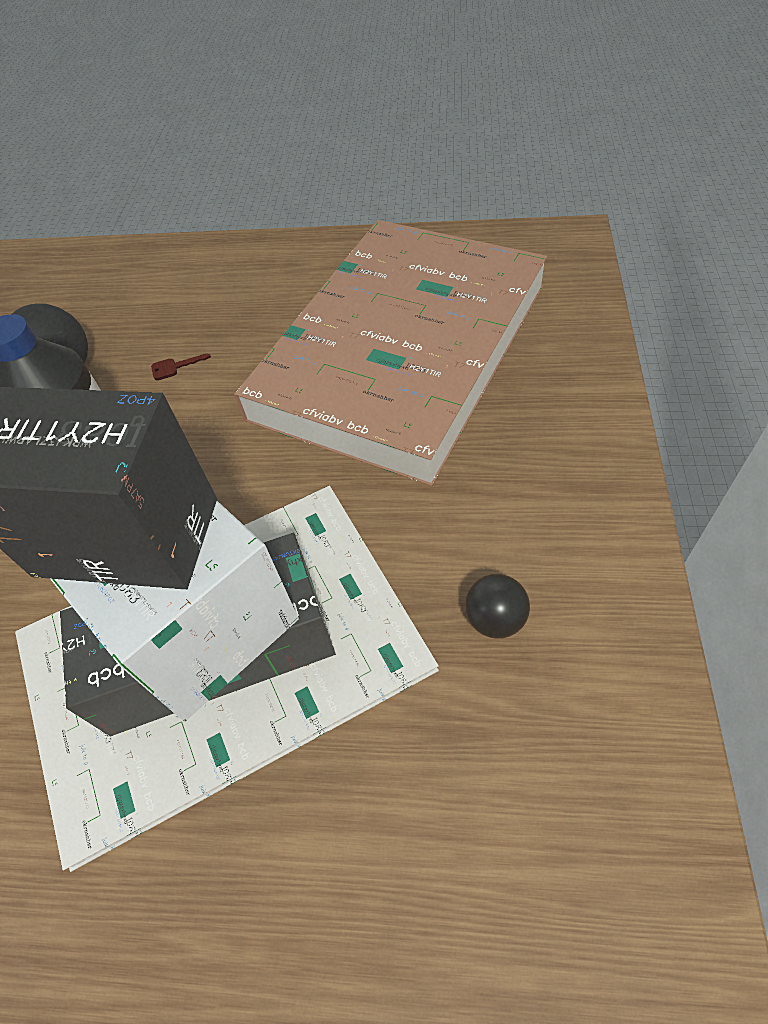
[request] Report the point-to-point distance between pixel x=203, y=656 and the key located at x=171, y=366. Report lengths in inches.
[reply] ~13.7 in
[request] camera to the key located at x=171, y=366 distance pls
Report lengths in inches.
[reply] ~22.8 in
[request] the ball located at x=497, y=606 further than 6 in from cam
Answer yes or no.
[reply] Yes
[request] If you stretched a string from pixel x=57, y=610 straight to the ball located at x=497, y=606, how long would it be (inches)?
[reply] ~11.9 in
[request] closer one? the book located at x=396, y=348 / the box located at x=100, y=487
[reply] The box
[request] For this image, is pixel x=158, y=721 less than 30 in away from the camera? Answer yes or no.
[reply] Yes
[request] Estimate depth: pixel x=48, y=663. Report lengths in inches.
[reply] ~16.6 in
